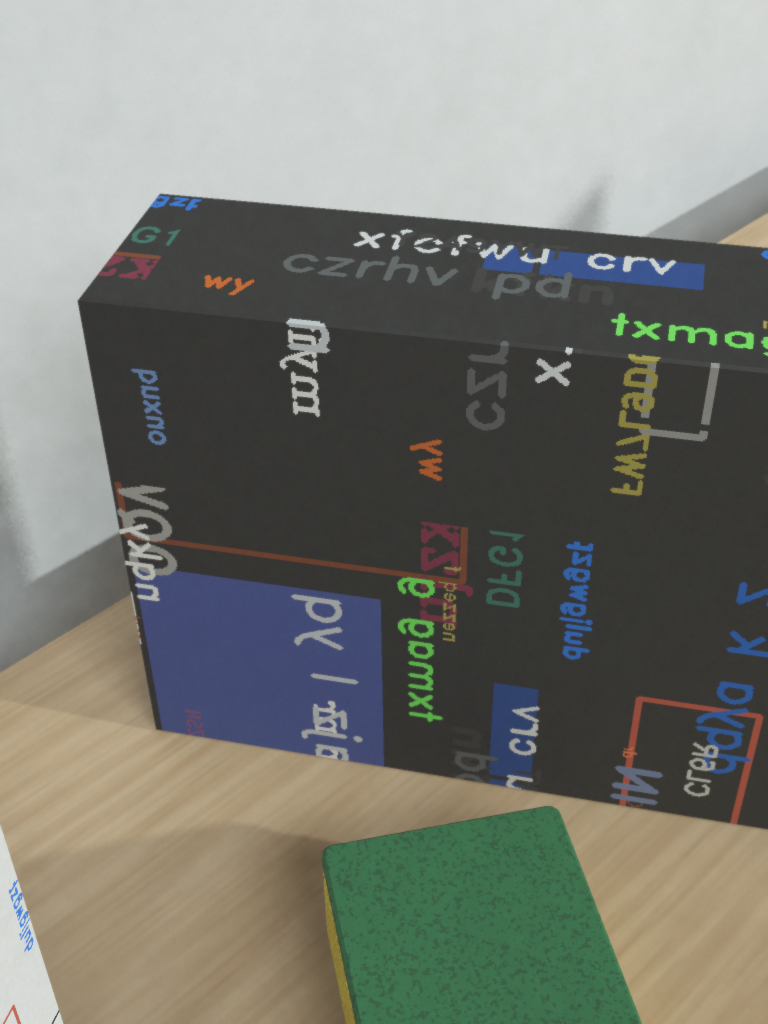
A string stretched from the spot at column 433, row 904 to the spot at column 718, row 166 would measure 55.7 cm.
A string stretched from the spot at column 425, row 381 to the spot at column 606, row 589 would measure 7.8 cm.
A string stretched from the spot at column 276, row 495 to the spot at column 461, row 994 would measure 13.6 cm.
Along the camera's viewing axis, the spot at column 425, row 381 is 32.6 cm out.
